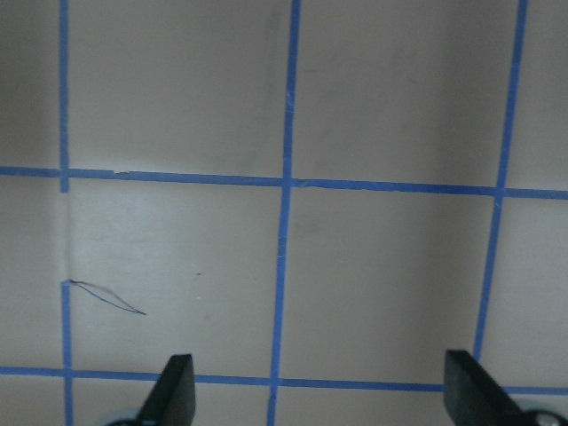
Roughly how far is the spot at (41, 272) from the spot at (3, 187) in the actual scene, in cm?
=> 10.2 cm
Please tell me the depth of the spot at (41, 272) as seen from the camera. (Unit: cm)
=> 47.0 cm
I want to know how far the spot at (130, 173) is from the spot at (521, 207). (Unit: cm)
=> 43.5 cm
